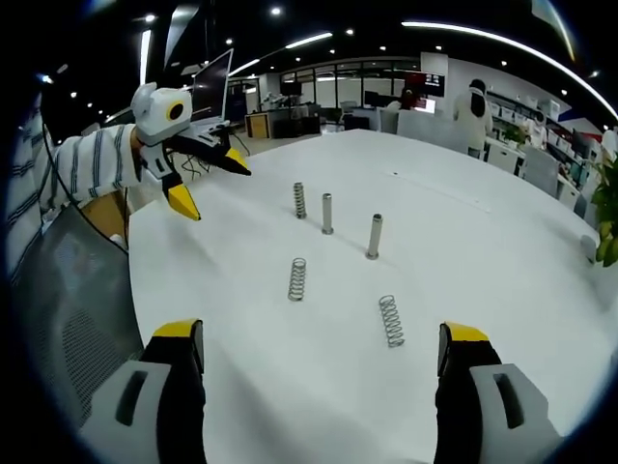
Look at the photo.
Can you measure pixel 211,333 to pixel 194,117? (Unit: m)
0.815
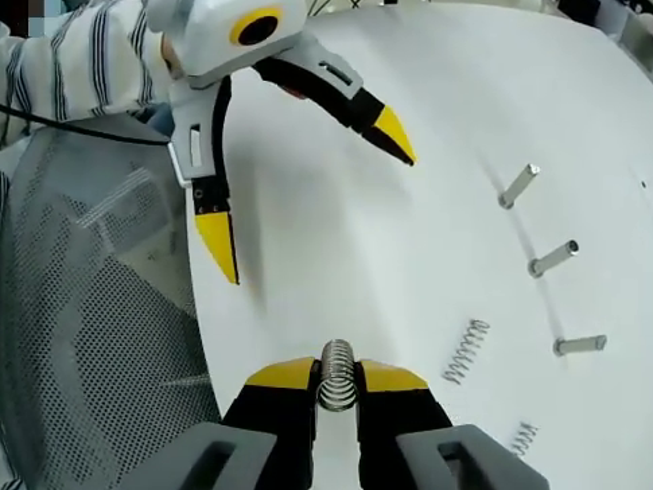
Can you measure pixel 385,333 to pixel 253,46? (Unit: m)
0.209
